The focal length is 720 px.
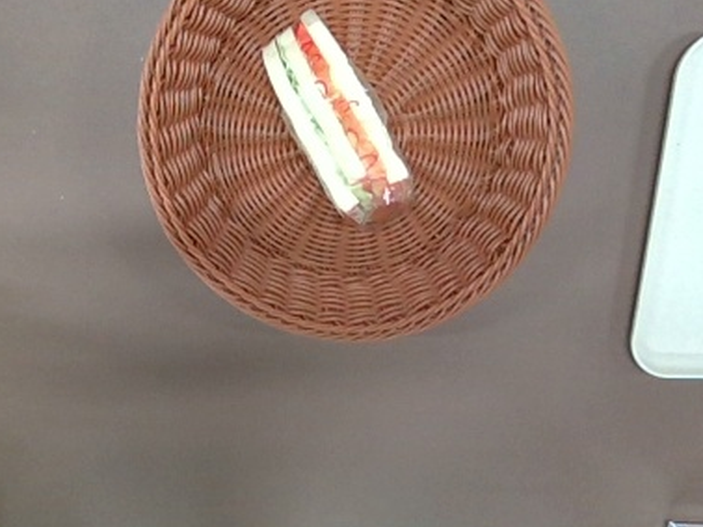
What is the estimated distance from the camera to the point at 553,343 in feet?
1.961

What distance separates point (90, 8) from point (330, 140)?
0.222 metres

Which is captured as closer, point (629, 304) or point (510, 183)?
point (510, 183)

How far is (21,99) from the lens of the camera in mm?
540

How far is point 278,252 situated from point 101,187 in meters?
0.147

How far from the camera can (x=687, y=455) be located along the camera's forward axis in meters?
0.627

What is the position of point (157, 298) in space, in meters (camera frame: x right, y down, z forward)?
(-0.160, 0.029, 0.584)

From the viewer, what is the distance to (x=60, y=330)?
1.940 feet

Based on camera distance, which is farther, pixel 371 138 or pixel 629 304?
pixel 629 304

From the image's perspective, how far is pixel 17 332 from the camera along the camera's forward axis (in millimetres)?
591

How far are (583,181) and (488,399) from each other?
0.632ft

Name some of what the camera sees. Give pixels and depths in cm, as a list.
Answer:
- sandwich (337, 118): 45.1 cm

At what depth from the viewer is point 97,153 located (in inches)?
21.72

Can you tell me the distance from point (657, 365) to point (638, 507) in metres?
0.140

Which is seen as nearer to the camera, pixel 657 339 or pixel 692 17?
pixel 692 17

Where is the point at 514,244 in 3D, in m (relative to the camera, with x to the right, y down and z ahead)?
(0.114, -0.012, 0.518)

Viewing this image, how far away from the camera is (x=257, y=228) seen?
1.827 ft

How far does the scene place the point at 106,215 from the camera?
1.854 feet
